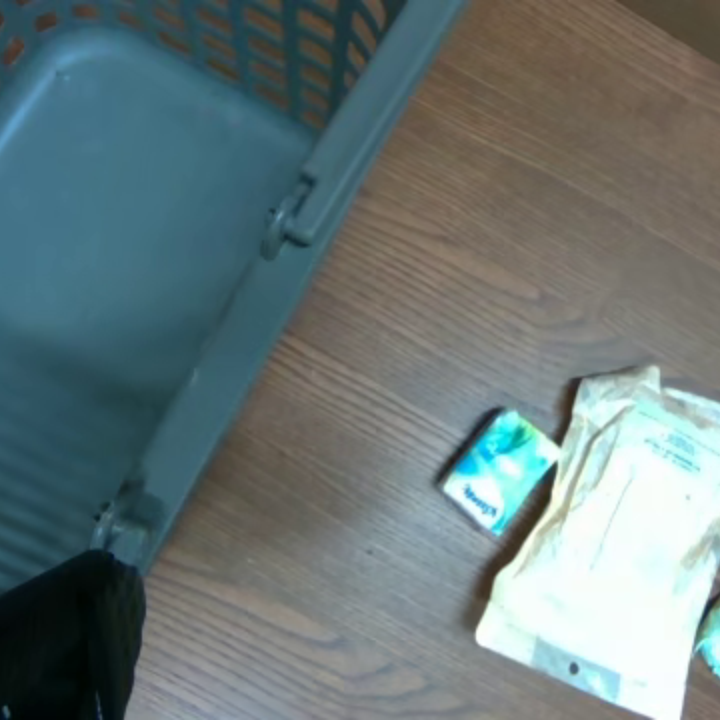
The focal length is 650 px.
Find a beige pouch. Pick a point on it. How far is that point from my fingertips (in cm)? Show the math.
Where the fingertips would meet: at (436, 592), depth ≈ 9.5 cm
Beige pouch: at (603, 589), depth ≈ 43.6 cm
Forward = object depth - fingertip depth = 43.6 - 9.5 = 34.1 cm
Right of the fingertips ≈ 10.9 cm
Down from the fingertips ≈ 11.9 cm
Distance = √(forward² + right² + down²) = √(34.1² + 10.9² + 11.9²) = 37.7 cm
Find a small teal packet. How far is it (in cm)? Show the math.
Location: (509, 459)
Edge pixels: (467, 513), (531, 426)
Span in the image = √((531 - 467)² + (513 - 426)²) = 108 px
Physical span ≈ 7.3 cm
Distance from the camera = focal length × physical span / span in the image = 650 × 7.3 / 108 = 43.9 cm
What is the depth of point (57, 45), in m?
0.418
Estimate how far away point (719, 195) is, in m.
0.524
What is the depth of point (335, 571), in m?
0.444
